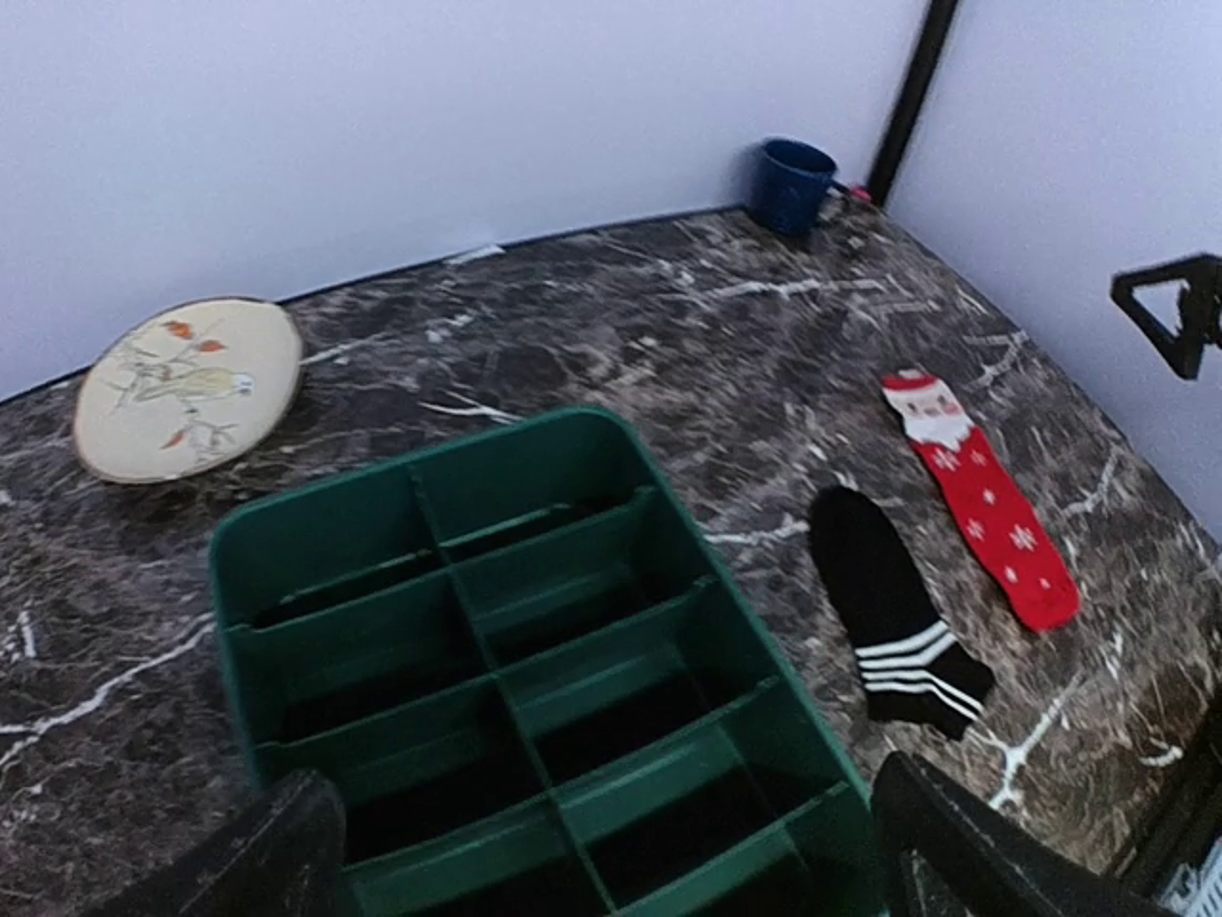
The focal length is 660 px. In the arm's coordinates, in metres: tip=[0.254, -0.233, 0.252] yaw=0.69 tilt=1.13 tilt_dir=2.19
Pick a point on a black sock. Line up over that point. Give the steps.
Black sock: at (919, 677)
Where the gripper would land: (545, 889)
Error right in the image ≈ 0.231 m
Error up in the image ≈ 0.113 m
Image right, in the arm's axes = (cos(yaw), sin(yaw)) = (cos(0.69), sin(0.69)) = (0.771, 0.637)
Image up, in the arm's axes = (-sin(yaw), cos(yaw)) = (-0.637, 0.771)
Move = error right · image right + error up · image up = 0.231 · (0.771, 0.637) + 0.113 · (-0.637, 0.771) = (0.106, 0.234) m
Target = tip + move = (0.254, -0.233) + (0.106, 0.234) = (0.360, 0.001) m
Length of the move = √(0.106² + 0.234²) = 0.257 m
Lined up before moving (within 0.02 m)? 0.257 ≥ 0.02, so no
